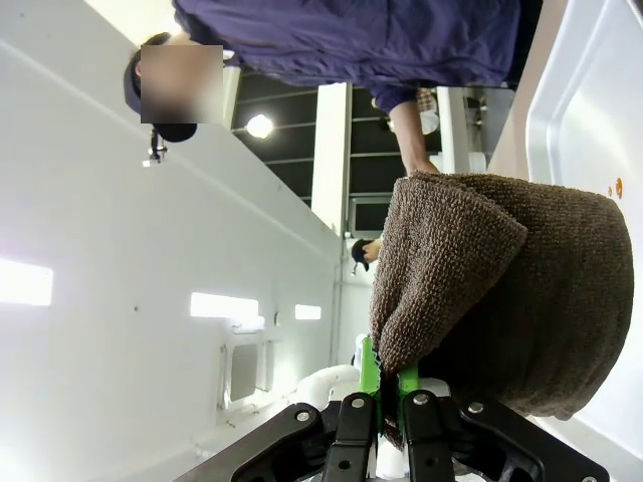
Prompt: What distance separates the cloth at pixel (x=502, y=291) from the camera (cm)? Roughly is fine. Just the number.
Response: 11

Prompt: quick q: the point at (x=567, y=311) under 27 centimeters from the cam?
Response: yes

Prompt: Is it the point at (x=42, y=317) or the point at (x=339, y=244) that's farther from the camera?
Response: point at (x=339, y=244)

Prompt: From the point at (x=339, y=244), how far is the cloth at pixel (x=502, y=291) (cm)? Roughly is fine. Just the number.
Response: 545

Prompt: How far is the point at (x=29, y=80) from me, looking through this camera (cm)? Roughly is fine. Just the number.
Response: 125

